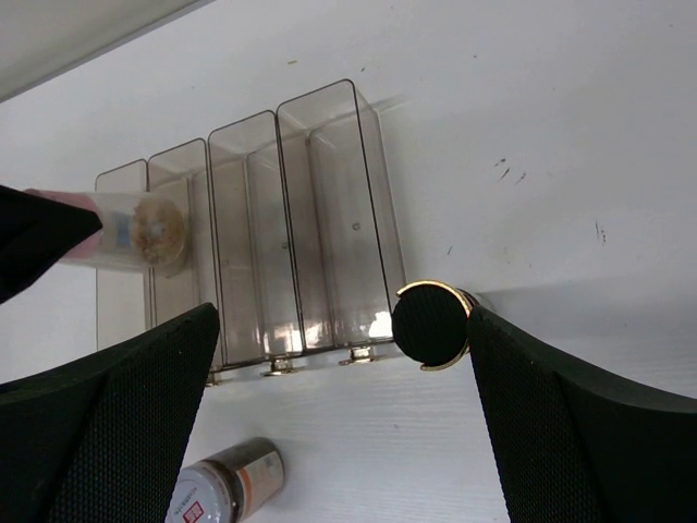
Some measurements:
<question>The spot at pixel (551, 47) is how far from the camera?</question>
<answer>0.363 meters</answer>
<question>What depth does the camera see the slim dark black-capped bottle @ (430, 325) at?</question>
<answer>0.204 meters</answer>
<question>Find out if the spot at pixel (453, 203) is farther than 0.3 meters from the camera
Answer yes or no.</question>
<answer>yes</answer>
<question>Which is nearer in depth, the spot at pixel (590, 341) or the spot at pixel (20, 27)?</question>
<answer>the spot at pixel (590, 341)</answer>
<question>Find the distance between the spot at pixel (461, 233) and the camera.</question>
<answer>0.373 meters</answer>
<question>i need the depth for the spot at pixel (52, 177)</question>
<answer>0.593 meters</answer>
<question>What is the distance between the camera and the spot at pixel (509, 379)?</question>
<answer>0.106 meters</answer>
